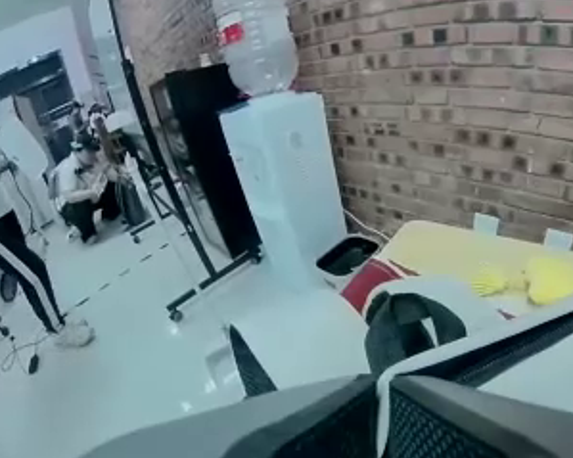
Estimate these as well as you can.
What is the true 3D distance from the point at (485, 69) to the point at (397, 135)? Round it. 40 centimeters
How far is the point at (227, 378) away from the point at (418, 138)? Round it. 116 centimeters
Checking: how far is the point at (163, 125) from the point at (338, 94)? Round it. 103 centimeters
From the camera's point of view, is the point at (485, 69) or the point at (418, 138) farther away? the point at (418, 138)
